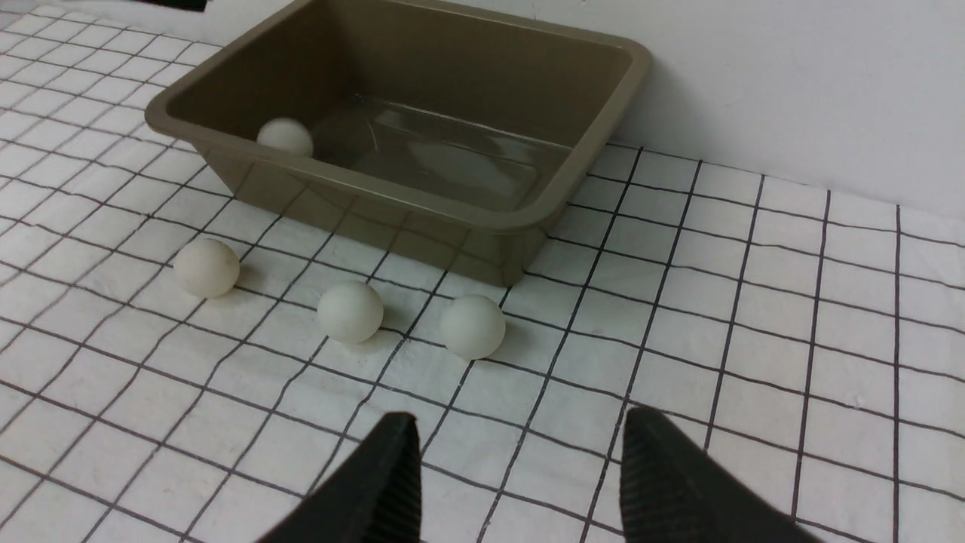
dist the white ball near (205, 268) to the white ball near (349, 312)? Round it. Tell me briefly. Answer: 0.10 meters
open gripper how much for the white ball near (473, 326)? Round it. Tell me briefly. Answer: Maybe 0.03 meters.
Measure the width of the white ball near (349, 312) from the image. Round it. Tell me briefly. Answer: 0.04 meters, roughly.
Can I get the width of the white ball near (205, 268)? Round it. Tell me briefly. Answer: It measures about 0.04 meters.
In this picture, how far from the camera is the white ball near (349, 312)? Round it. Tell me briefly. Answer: 0.37 meters, roughly.
